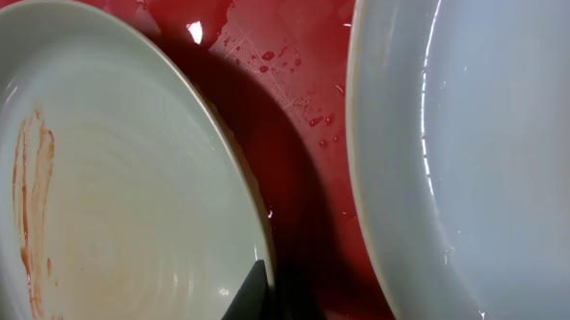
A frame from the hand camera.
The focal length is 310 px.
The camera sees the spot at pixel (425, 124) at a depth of 2.9in.
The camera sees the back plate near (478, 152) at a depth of 2.8in.
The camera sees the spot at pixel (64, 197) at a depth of 5.0in.
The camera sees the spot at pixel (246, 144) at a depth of 3.9in.
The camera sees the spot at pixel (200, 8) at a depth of 4.0in.
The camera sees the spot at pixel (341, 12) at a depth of 3.3in.
